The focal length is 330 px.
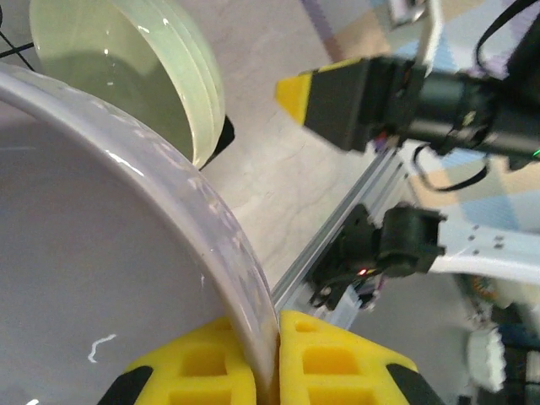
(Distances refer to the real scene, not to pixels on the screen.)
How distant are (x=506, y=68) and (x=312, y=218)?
31.8 centimetres

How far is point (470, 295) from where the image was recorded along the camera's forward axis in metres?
0.83

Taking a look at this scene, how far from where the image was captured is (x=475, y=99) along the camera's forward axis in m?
0.23

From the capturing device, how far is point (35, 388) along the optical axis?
130 mm

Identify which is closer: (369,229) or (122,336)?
(122,336)

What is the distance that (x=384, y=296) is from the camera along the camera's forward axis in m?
0.59

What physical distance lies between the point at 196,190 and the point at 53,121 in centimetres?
3.0

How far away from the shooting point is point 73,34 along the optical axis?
255 mm

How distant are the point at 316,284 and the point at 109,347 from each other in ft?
1.21

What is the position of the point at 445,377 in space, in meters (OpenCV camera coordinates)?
(0.378, 0.364, 0.685)

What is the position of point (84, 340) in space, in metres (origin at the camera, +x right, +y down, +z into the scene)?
(-0.073, 0.055, 0.133)

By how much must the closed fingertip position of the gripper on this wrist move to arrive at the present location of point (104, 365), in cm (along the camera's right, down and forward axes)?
(-6.6, 3.1, 4.1)

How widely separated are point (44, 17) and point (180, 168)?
238 mm

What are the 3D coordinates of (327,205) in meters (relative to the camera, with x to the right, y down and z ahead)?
(0.101, 0.003, 0.534)

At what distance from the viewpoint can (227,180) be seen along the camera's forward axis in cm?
41.0

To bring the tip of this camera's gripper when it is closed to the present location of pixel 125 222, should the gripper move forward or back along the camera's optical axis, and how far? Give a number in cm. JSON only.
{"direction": "forward", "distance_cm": 1.9}

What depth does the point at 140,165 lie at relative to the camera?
0.198 feet

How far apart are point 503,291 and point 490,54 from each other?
1.746 feet

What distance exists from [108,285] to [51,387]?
5.0 cm

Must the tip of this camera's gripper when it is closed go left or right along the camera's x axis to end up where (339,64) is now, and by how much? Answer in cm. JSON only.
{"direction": "right", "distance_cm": 4.6}

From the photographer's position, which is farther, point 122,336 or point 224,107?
point 224,107

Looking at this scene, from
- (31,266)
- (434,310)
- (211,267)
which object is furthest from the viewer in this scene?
(434,310)

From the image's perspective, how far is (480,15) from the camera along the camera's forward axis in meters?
0.53

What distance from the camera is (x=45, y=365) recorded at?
13.1 cm

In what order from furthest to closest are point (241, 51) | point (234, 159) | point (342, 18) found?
point (342, 18)
point (241, 51)
point (234, 159)

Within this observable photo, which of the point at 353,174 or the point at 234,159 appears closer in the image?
the point at 234,159

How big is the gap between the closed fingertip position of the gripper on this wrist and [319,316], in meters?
0.41
